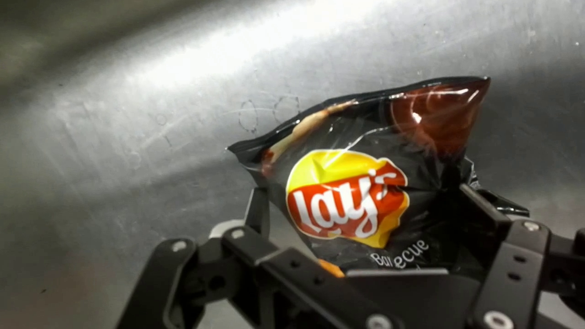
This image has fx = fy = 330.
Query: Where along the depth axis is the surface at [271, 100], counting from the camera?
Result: 0.188 m, roughly.
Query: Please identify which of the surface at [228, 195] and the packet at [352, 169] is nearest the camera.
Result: The packet at [352, 169] is the nearer one.
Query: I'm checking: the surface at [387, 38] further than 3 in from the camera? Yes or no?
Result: Yes
